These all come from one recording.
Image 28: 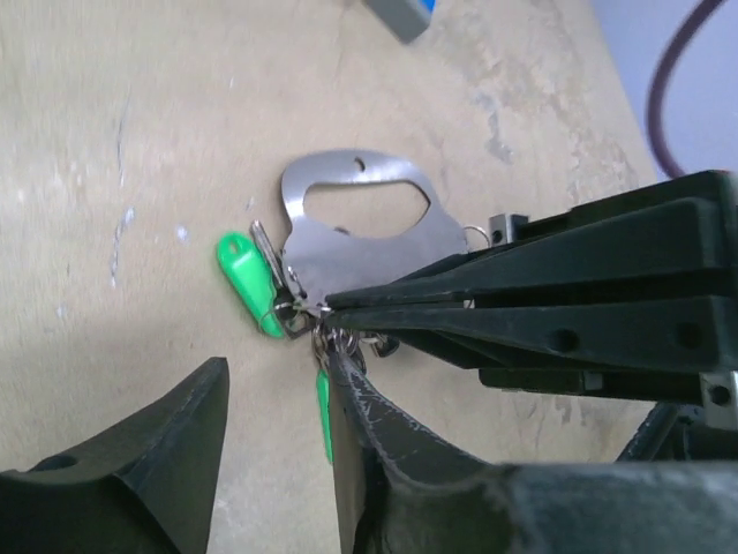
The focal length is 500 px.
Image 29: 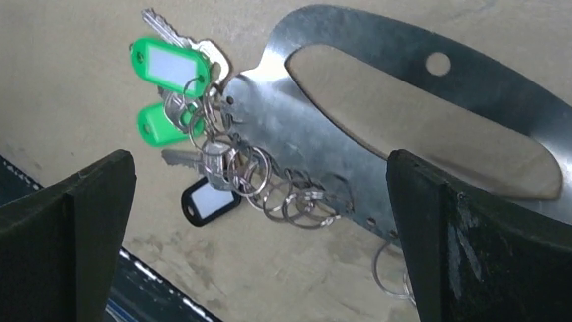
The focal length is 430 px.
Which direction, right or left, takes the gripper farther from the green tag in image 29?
Right
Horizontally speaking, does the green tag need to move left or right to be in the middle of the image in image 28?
Right
